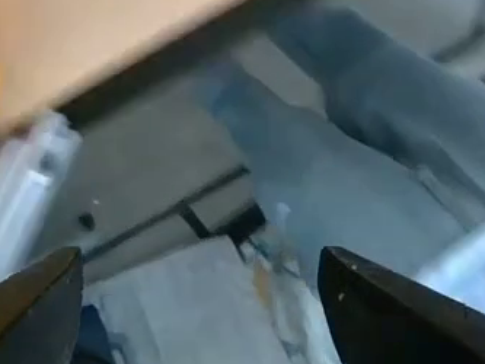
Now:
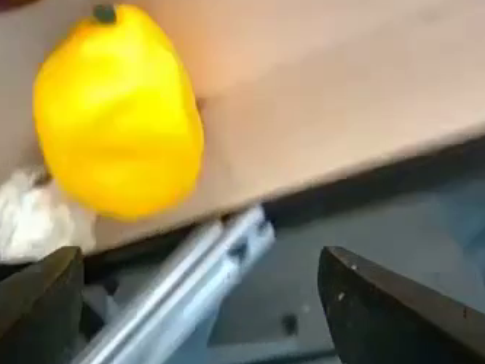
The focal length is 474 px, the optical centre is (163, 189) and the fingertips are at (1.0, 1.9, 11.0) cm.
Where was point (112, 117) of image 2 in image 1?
out of view
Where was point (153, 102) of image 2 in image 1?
out of view
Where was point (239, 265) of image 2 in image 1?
[53, 177]
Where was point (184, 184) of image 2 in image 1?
out of view
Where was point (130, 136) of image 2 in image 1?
out of view
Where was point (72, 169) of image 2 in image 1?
out of view
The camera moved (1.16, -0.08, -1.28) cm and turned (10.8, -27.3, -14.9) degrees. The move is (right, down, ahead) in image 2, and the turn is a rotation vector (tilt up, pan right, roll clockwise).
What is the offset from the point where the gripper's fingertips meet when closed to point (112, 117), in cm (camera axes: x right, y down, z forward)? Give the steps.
Same point in image 1: out of view, so can't triangulate
Depth ≈ 13.4 cm
Right of the camera = (x - centre x) × depth / focal length = (112 - 163) × 13.4 / 474 = -1.4 cm
Down from the camera = (y - centre y) × depth / focal length = (117 - 189) × 13.4 / 474 = -2.0 cm
Offset = (right, down, depth) - fingertips = (-1.4, -2.0, 13.4) - (1.0, 1.9, 11.0) = (-2.4, -3.9, 2.4) cm
Between the fingers? no
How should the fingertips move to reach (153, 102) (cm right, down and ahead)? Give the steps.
Same point in image 1: out of view, so can't triangulate
Depth ≈ 13.2 cm
Right of the camera = (x - centre x) × depth / focal length = (153 - 163) × 13.2 / 474 = -0.3 cm
Down from the camera = (y - centre y) × depth / focal length = (102 - 189) × 13.2 / 474 = -2.4 cm
Offset = (right, down, depth) - fingertips = (-0.3, -2.4, 13.2) - (1.0, 1.9, 11.0) = (-1.3, -4.3, 2.2) cm
Between the fingers? no
